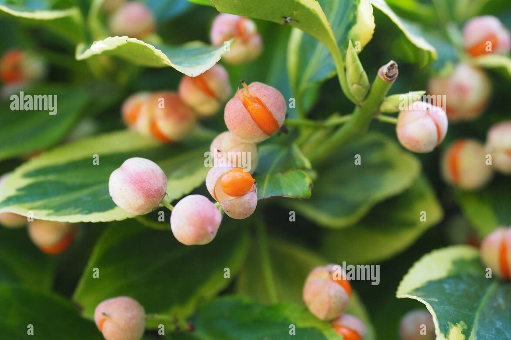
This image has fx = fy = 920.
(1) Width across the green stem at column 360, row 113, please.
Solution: 0.3 cm
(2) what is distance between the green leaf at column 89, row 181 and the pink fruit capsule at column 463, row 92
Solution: 6.3 cm
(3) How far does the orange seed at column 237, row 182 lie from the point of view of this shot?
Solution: 11.7 cm
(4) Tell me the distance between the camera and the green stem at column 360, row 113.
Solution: 12.9 cm
